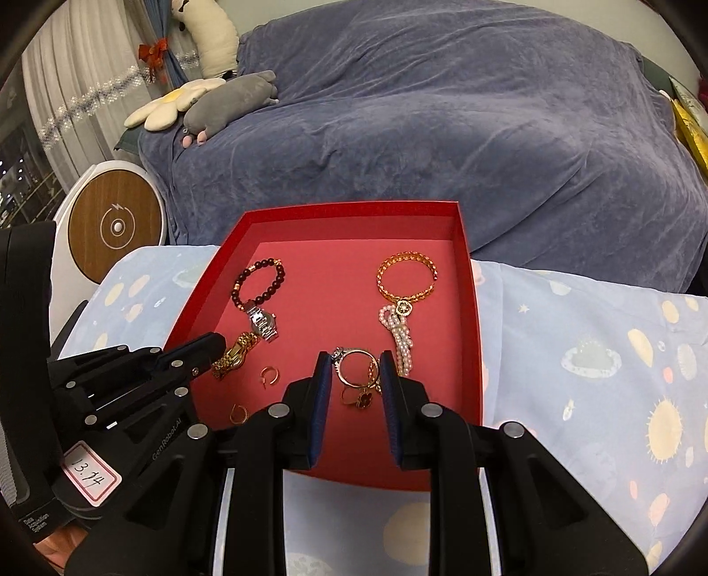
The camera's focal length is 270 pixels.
Determine whether the spot at (221, 403) is positioned at a distance of less than 12 cm from the camera. (yes/no) No.
Does the spot at (424, 422) lie beyond 4 cm of the camera? (yes/no) Yes.
Which is farther out, the spot at (501, 166) or the spot at (155, 331)? The spot at (501, 166), by depth.
